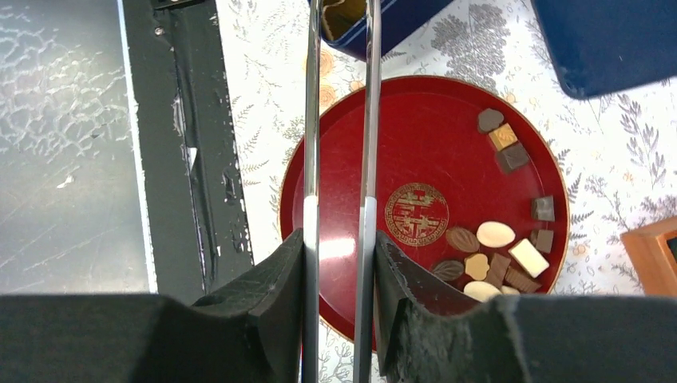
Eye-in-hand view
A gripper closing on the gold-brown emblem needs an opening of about 69 mm.
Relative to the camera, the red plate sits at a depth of 388 mm.
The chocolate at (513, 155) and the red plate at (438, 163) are 78 mm apart.
